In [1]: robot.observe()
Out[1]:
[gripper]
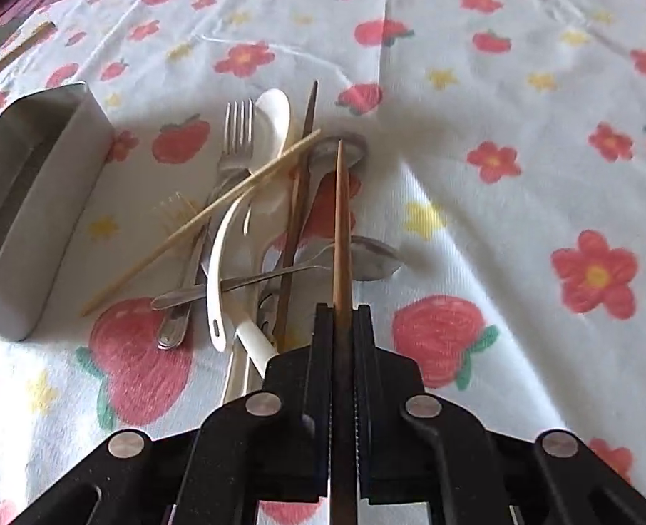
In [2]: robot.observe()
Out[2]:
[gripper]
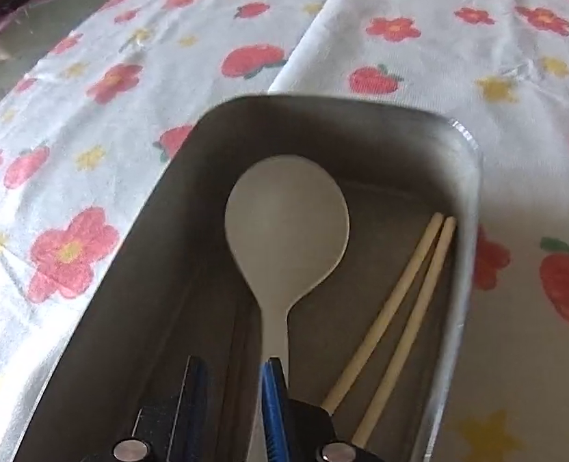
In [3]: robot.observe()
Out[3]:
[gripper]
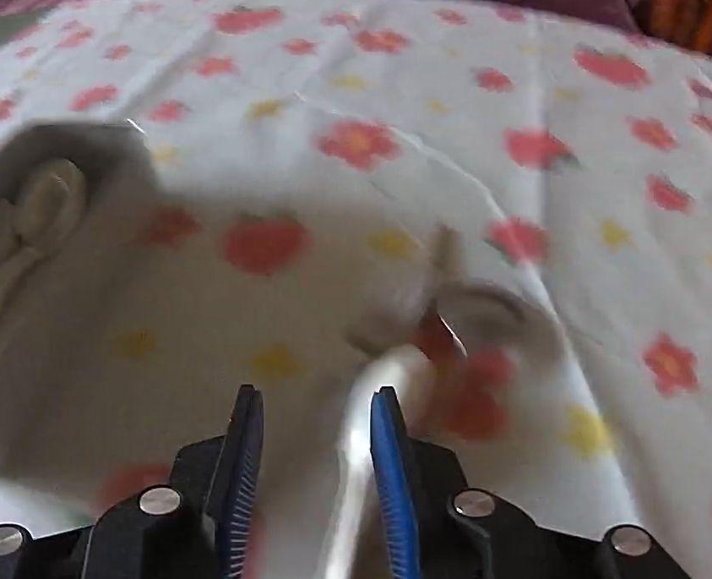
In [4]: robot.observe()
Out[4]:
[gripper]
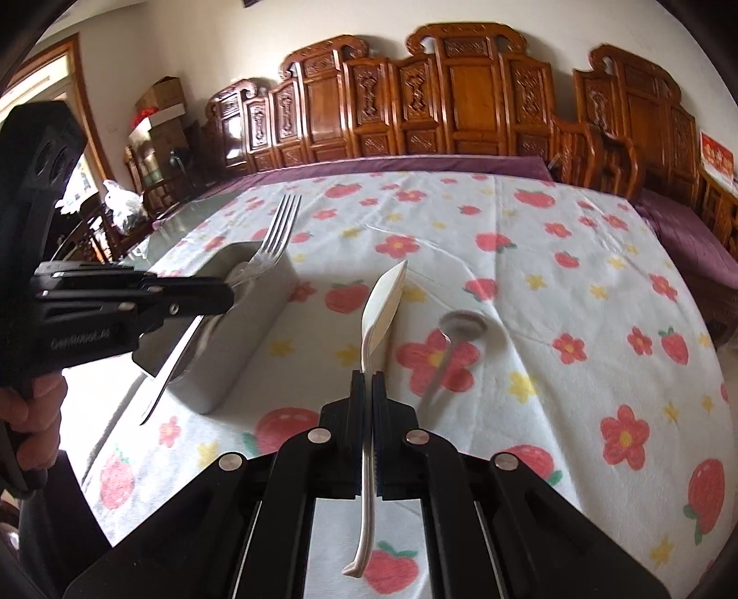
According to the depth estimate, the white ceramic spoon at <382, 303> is 14.0 centimeters from the camera.
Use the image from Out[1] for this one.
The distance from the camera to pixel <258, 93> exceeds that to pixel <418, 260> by 9.5 centimeters.
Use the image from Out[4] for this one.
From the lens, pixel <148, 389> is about 25.6 centimeters away.
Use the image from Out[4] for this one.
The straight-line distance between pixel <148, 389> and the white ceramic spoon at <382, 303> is 31.0 centimeters.
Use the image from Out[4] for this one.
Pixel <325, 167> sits 114.7 centimeters from the camera.
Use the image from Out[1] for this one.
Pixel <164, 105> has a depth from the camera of 34.7 centimeters.
